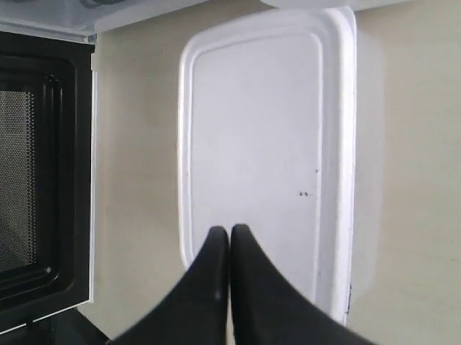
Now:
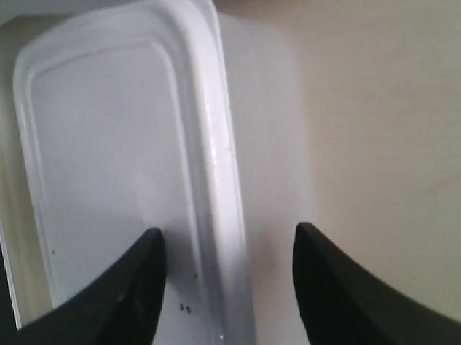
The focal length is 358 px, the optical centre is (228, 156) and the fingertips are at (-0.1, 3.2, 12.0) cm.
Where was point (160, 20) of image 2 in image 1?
[319, 20]
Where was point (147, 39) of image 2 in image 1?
[306, 31]
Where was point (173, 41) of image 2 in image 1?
[326, 31]
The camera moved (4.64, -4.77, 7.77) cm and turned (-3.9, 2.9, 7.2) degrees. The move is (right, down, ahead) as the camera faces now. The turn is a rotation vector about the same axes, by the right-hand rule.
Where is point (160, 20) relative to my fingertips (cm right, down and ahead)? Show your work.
Same point in image 1: (319, 20)
Lens distortion: small
With the camera's turn undone = (319, 20) rotated by (3.9, -2.9, -7.2) degrees = (283, -17)
Disparity in x = 283 − 160 = 123 px
Pixels from centre = 283 − 228 = 55 px
Depth = (focal length × move right − pixels from centre × move ahead) / disparity = (358 × 4.64 − 55 × 7.77) / 123 = (1661.12 − 427.35) / 123 = 1233.77 / 123 = 10.0 cm
Right of the camera = (x − centre x) × depth / focal length = (160 − 228) × 10.0 / 358 = -1.9 cm
Down from the camera = (y − centre y) × depth / focal length = (20 − 156) × 10.0 / 358 = -3.8 cm
Offset = (right, down, depth) − fingertips = (-1.9, -3.8, 10.0) − (-0.1, 3.2, 12.0) = (-1.8, -7.0, -2.0) cm
Between the fingers? no
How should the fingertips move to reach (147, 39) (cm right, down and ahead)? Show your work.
Same point in image 1: (306, 31)
Lens distortion: small
With the camera's turn undone = (306, 31) rotated by (3.9, -2.9, -7.2) degrees = (271, -4)
Disparity in x = 271 − 147 = 124 px
Pixels from centre = 271 − 228 = 43 px
Depth = (focal length × move right − pixels from centre × move ahead) / disparity = (358 × 4.64 − 43 × 7.77) / 124 = (1661.12 − 334.11) / 124 = 1327.01 / 124 = 10.7 cm
Right of the camera = (x − centre x) × depth / focal length = (147 − 228) × 10.7 / 358 = -2.4 cm
Down from the camera = (y − centre y) × depth / focal length = (39 − 156) × 10.7 / 358 = -3.5 cm
Offset = (right, down, depth) − fingertips = (-2.4, -3.5, 10.7) − (-0.1, 3.2, 12.0) = (-2.3, -6.7, -1.3) cm
Between the fingers? no
